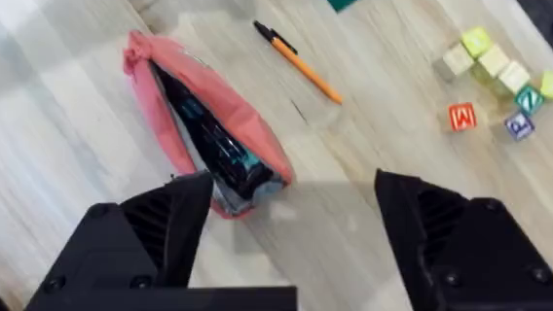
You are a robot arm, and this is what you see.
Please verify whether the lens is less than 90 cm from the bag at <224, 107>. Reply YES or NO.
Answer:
YES
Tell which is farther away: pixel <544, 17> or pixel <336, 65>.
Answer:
pixel <544, 17>
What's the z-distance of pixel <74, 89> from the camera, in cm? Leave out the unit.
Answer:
43.6
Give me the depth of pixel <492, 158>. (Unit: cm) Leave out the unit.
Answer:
43.7
